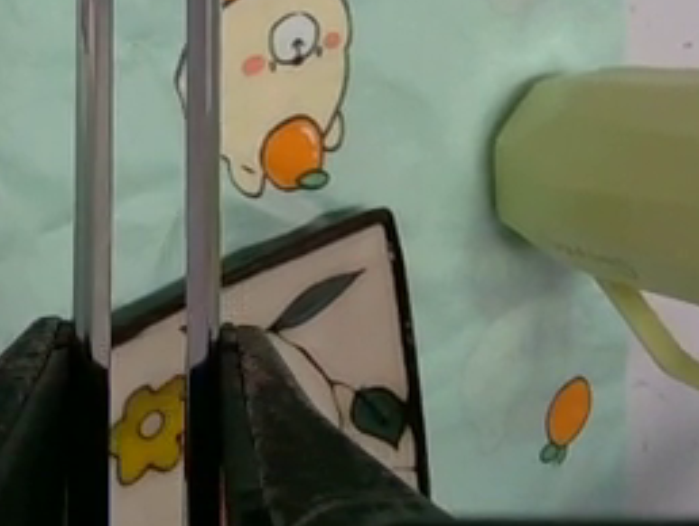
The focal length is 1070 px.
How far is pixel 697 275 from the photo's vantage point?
361mm

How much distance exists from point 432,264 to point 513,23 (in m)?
0.10

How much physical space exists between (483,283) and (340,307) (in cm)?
9.4

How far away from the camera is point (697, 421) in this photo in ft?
1.94

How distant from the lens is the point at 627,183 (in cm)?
36.9

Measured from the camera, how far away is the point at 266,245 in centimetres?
32.9

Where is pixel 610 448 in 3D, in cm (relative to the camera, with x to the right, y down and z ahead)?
(12.1, 8.7, 52.9)

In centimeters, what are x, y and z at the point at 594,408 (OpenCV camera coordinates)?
(11.0, 6.6, 51.0)

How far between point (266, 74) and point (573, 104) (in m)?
0.12

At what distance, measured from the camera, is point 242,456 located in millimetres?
99

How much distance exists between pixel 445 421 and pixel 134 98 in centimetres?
20.1

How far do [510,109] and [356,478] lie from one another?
13.36 inches

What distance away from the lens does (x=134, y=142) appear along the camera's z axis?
293mm

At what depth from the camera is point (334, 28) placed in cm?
34.2

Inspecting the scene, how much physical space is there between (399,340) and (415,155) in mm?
66

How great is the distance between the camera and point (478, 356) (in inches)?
17.18

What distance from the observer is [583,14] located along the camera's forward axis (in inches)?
17.26

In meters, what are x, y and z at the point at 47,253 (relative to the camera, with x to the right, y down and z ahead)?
(-0.082, -0.002, 0.281)
